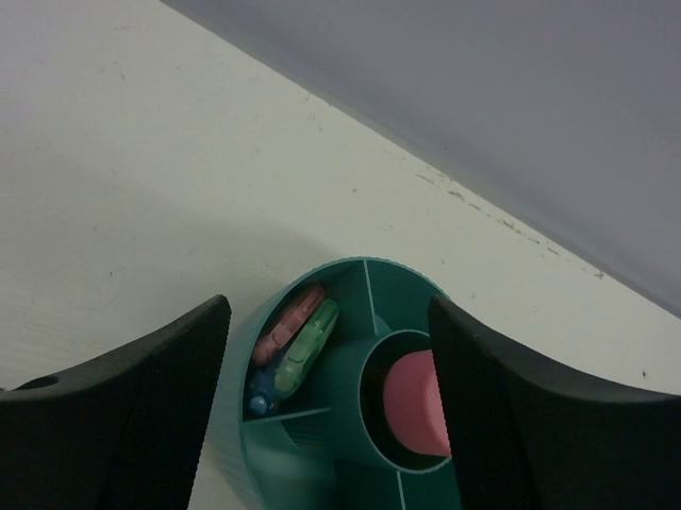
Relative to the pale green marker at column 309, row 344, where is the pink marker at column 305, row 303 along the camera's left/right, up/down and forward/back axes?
Left: 0.3 cm / up: 1.8 cm / forward: 1.7 cm.
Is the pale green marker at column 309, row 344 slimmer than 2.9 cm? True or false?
True.
